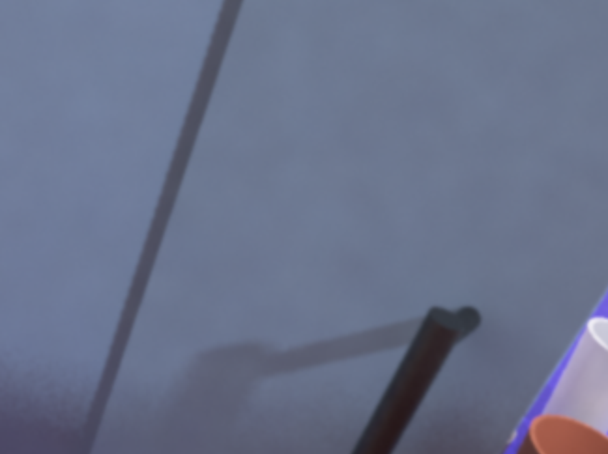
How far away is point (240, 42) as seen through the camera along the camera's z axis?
11.70 inches

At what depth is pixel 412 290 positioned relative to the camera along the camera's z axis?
0.925 feet

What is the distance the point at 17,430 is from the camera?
1.238 ft

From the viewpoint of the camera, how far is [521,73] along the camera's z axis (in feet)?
0.834

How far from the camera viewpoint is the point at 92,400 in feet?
1.218

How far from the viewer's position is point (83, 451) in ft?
1.257

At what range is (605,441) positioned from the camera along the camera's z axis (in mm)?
581

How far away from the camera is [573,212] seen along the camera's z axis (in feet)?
0.831
